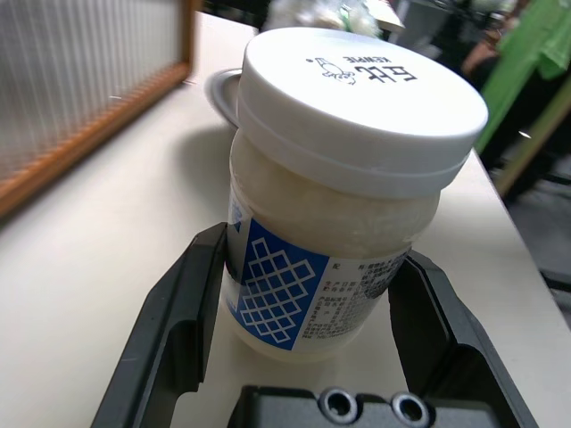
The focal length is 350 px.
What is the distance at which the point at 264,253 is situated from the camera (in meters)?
0.085

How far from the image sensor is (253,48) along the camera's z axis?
0.074 metres

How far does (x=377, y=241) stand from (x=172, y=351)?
0.047 m

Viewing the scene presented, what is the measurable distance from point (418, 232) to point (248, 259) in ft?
0.137

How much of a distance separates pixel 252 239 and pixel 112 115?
0.201 m

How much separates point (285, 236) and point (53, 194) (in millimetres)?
175

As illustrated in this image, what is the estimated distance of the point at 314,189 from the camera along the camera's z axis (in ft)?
0.226

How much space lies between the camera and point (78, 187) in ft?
0.665

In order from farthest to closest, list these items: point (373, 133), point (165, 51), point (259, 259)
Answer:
point (165, 51) > point (259, 259) > point (373, 133)

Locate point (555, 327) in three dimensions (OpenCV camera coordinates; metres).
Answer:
(0.150, 0.063, 0.193)

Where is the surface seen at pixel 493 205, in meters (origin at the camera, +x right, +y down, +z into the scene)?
(0.172, -0.008, 0.288)

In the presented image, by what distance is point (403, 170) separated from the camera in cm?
6.3

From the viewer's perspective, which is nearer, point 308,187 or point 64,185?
point 308,187

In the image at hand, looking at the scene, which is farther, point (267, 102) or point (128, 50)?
point (128, 50)

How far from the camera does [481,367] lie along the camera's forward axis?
0.069 metres

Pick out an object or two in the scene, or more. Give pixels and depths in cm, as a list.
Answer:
- upright white bottle (343, 209): 6.9 cm

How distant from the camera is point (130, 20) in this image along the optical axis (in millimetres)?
233

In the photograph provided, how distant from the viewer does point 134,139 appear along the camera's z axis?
0.256 meters
